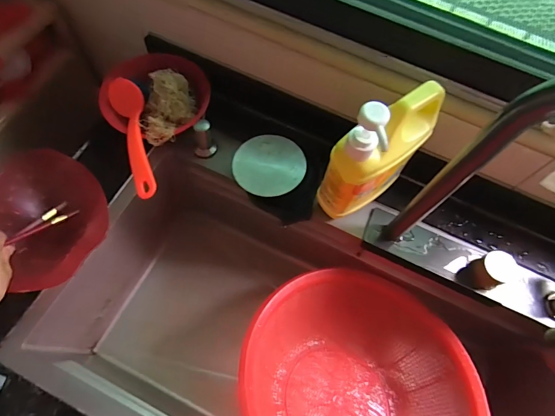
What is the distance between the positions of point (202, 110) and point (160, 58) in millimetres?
107

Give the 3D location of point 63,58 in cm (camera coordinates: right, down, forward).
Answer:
(-41.3, -29.0, 69.2)

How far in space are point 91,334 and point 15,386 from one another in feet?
0.583

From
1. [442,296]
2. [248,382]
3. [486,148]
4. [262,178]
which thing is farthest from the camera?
[442,296]

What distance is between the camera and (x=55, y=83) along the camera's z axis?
2.297 ft

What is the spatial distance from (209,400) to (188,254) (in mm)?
265

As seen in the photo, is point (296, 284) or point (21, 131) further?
point (21, 131)

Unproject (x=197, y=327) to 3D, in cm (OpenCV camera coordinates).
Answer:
(-15.1, 22.7, 67.7)

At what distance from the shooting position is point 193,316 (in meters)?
0.680

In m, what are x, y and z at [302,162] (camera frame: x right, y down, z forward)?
(0.038, -0.071, 0.551)

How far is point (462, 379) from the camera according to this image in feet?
1.848

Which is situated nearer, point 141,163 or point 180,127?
point 141,163

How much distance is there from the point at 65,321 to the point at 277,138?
42.9 centimetres

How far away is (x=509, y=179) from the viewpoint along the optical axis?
56.8cm

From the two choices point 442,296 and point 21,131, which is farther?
point 21,131

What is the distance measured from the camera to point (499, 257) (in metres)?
0.514

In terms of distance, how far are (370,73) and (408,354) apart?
19.05 inches

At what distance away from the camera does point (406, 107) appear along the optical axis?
1.288ft

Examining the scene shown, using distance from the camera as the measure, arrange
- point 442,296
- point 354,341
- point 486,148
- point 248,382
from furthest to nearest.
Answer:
point 354,341
point 442,296
point 248,382
point 486,148

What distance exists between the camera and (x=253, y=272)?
70.9 centimetres

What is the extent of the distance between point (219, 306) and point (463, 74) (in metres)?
0.567

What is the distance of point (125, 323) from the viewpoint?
66.5 centimetres

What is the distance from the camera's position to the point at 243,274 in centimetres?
70.7
